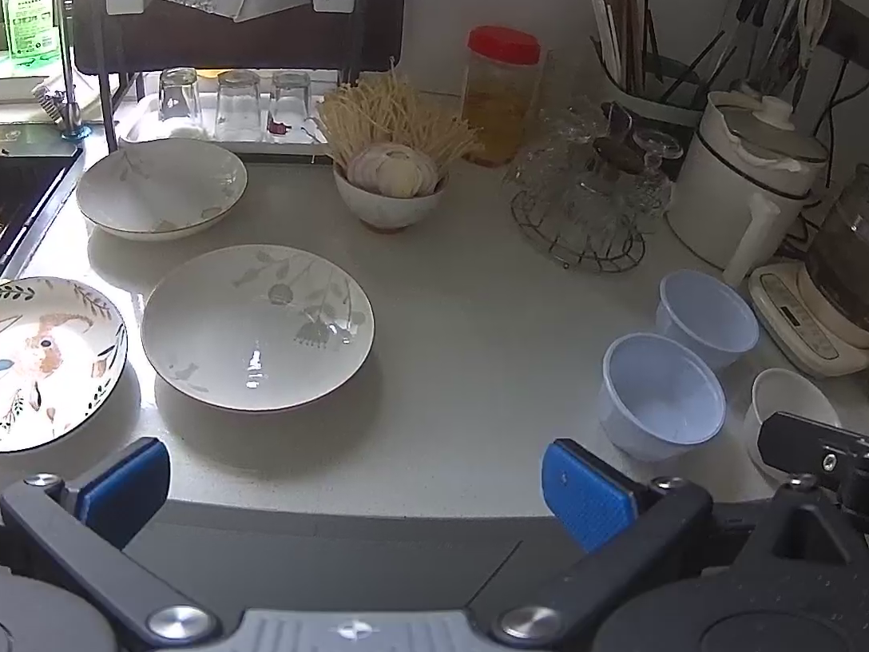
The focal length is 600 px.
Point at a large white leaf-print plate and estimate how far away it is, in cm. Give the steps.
Pixel: (257, 326)
Edges: (141, 323), (374, 333)
Span in the image = √((374 - 141)² + (333 - 323)²) = 233 px
Actual span ≈ 18.7 cm
Distance from the camera = focal length · actual span / span in the image = 600 · 18.7 / 233 = 48.2 cm
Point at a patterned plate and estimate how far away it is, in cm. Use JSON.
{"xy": [24, 362], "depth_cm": 44.7}
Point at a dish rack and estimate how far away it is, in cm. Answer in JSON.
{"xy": [2, 228], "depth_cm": 70.8}
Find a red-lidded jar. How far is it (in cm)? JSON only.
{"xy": [503, 93], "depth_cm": 70.7}
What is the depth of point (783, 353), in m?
0.56
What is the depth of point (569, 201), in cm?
58.6
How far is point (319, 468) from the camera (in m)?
0.42
